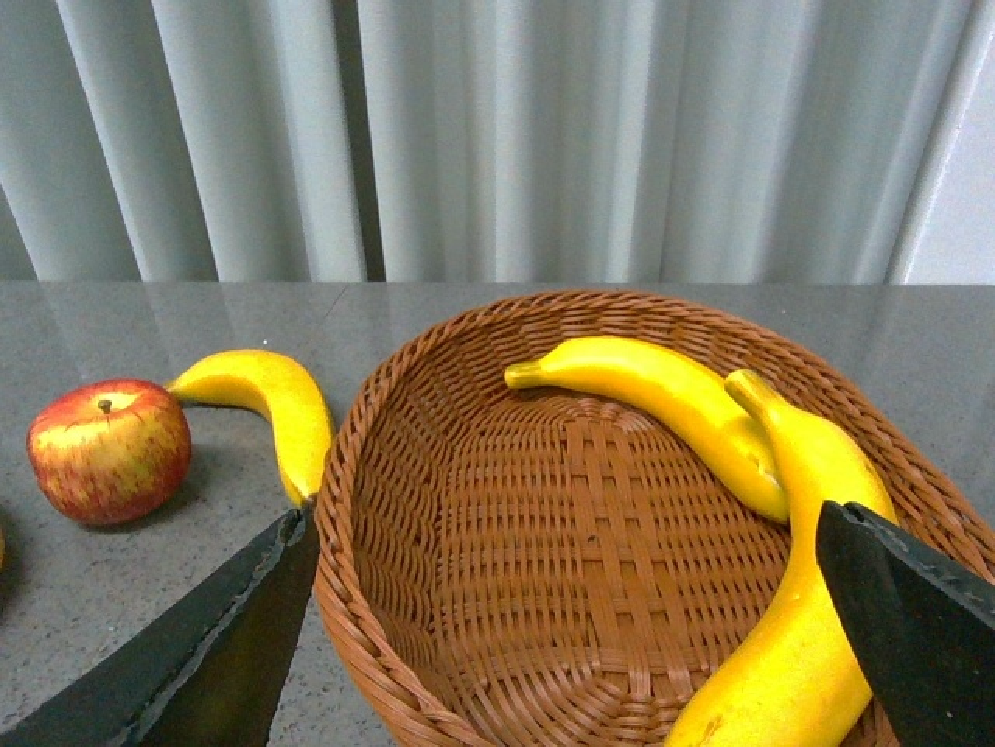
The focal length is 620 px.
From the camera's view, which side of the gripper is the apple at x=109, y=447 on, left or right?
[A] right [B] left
[B] left
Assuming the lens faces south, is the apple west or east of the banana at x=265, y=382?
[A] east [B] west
[A] east
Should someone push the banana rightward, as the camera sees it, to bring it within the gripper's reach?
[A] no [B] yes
[B] yes
